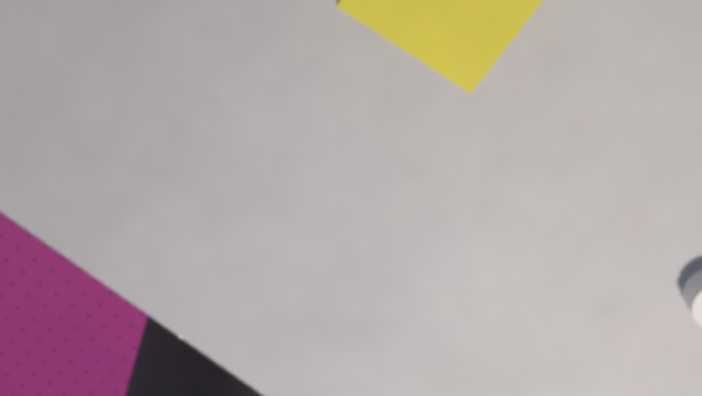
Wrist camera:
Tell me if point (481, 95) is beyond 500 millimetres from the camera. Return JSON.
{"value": false}
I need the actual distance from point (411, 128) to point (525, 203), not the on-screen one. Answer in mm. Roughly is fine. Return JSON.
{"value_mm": 51}
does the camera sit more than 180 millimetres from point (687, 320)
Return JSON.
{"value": true}
